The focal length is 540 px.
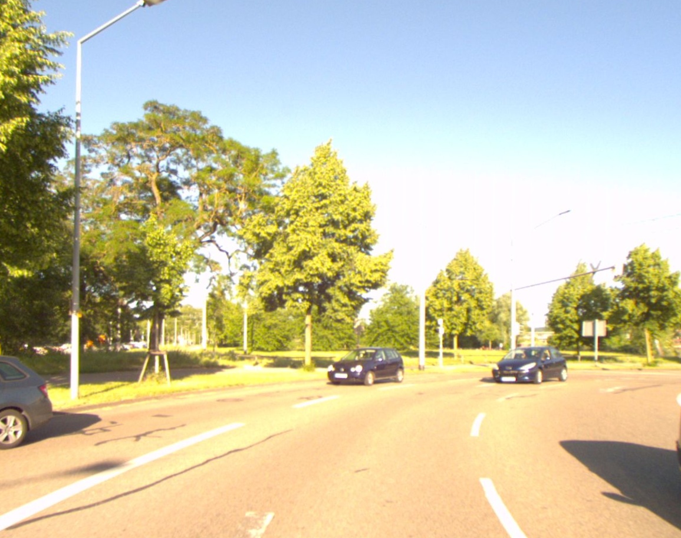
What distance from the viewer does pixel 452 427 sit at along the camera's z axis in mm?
10309

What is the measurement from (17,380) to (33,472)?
182 cm

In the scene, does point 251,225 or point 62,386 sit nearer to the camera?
point 62,386

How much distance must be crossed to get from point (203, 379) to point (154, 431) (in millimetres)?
12346

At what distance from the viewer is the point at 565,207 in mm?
36541

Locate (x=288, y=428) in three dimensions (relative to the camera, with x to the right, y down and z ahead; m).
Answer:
(-1.05, 3.12, 10.10)

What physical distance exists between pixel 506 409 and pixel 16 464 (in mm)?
10686

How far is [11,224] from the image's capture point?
10.9 meters

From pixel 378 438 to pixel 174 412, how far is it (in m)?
5.82

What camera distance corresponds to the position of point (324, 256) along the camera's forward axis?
27.8 meters

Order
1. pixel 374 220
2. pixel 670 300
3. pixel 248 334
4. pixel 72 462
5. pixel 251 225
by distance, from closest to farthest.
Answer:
pixel 72 462 < pixel 251 225 < pixel 374 220 < pixel 670 300 < pixel 248 334

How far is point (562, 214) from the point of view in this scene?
36.8 m

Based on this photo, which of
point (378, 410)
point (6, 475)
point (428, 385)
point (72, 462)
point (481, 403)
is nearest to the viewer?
point (6, 475)

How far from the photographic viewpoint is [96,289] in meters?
31.9

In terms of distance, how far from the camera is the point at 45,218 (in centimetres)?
1128

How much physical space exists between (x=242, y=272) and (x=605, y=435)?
2417cm

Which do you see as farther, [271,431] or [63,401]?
[63,401]

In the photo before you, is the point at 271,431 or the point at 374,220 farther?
the point at 374,220

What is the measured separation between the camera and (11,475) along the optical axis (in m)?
6.24

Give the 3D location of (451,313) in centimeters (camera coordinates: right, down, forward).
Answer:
(930, 402, 4741)

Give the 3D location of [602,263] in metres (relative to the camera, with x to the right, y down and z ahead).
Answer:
(14.28, -0.12, 31.75)

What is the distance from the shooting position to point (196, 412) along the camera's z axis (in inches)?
491

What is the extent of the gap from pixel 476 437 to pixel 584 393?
976 centimetres
